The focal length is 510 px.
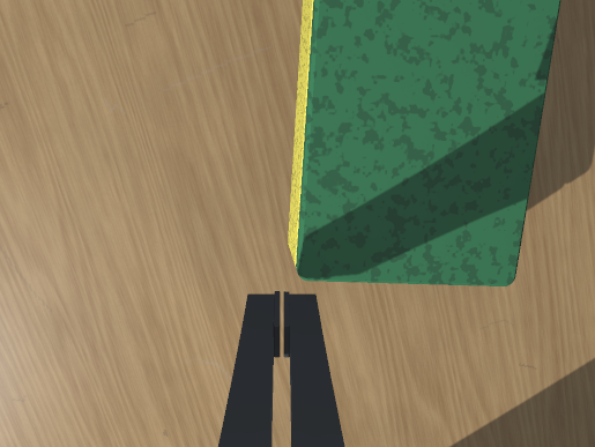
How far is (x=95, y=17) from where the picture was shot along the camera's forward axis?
160mm

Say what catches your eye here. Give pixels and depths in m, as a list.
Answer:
- sponge (422, 90): 0.141 m

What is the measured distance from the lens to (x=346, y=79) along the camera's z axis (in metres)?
0.138

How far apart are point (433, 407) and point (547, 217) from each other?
0.086m

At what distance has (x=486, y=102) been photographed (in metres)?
0.143

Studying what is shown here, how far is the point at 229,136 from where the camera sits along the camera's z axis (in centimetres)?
17.3

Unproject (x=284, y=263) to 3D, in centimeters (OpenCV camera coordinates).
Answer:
(-0.5, 1.5, 18.5)

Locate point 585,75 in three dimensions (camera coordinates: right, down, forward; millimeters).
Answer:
(101, -52, 181)

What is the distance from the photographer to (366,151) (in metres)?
0.143

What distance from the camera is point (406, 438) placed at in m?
0.208

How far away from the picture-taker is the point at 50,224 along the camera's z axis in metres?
0.173

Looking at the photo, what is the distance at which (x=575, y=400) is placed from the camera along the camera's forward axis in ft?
0.695

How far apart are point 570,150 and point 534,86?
5.5 centimetres
